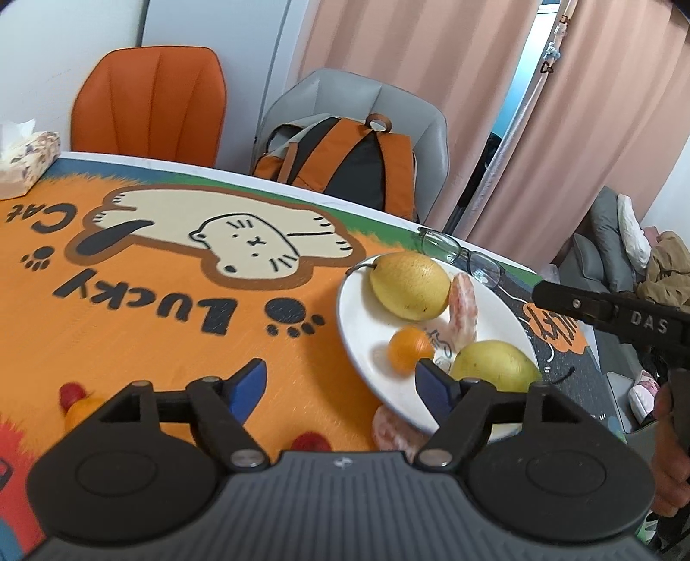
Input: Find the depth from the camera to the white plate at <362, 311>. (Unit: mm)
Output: I'd say 284 mm.
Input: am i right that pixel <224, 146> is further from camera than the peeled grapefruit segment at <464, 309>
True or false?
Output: True
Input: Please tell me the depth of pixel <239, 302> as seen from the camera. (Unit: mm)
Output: Approximately 272 mm.
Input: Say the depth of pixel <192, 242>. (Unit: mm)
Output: That's 308 mm.
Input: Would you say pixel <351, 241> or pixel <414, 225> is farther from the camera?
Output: Pixel <414, 225> is deeper.
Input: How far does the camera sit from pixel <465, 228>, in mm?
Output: 1654 mm from the camera.
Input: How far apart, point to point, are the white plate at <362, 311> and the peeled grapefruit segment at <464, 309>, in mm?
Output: roughly 91 mm
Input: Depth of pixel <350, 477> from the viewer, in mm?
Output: 54 mm from the camera.
